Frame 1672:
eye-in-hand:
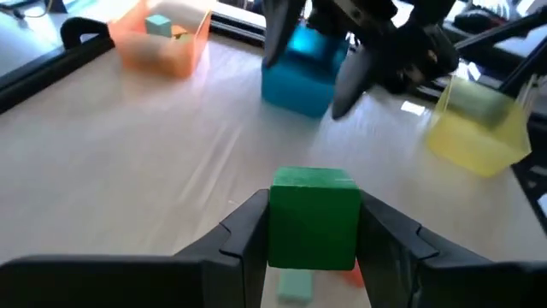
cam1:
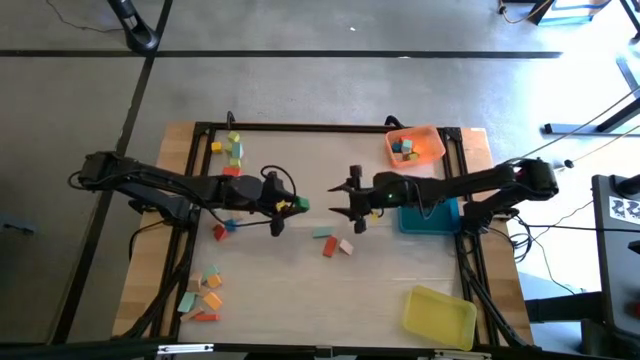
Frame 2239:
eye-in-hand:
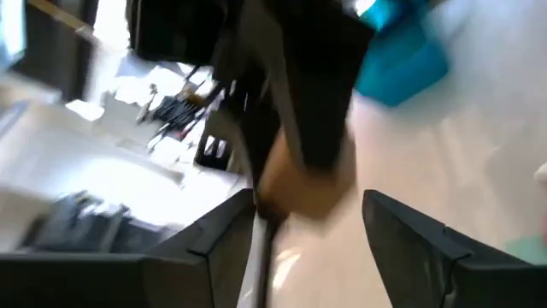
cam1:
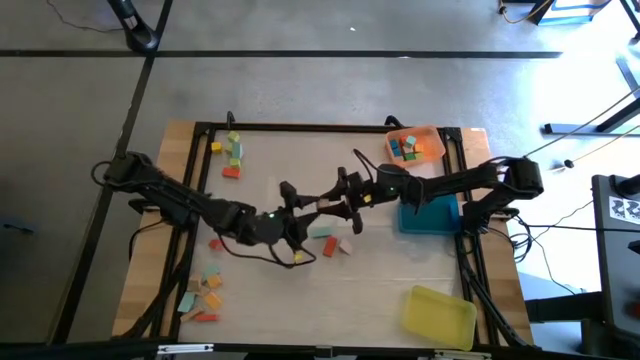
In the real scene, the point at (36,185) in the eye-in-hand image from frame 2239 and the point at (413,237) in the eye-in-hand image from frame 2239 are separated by 4.065 meters, point to point.
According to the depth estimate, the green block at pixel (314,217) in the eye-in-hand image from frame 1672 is 0.088 meters from the camera.
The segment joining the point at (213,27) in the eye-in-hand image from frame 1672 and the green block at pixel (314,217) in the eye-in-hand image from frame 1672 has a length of 0.589 meters.
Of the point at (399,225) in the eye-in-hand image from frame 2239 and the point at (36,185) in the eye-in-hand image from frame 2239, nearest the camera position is the point at (399,225) in the eye-in-hand image from frame 2239.
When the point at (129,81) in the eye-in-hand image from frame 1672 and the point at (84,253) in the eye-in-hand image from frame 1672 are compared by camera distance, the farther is the point at (129,81) in the eye-in-hand image from frame 1672.
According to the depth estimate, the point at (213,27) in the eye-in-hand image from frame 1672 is 0.579 meters from the camera.
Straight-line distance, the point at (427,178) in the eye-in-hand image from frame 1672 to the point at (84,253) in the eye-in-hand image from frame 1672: 0.427 meters.
